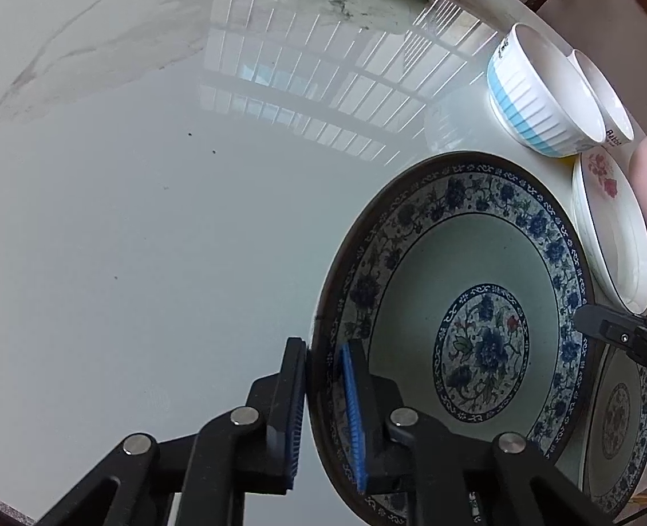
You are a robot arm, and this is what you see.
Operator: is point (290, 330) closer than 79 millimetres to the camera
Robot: nope
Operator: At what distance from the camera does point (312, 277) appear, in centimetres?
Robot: 15.7 centimetres
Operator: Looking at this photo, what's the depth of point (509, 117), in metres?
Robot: 0.217 metres
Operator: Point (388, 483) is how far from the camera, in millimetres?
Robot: 67 millimetres
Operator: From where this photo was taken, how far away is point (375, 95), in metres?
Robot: 0.199 metres
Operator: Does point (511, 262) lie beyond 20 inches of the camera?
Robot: nope
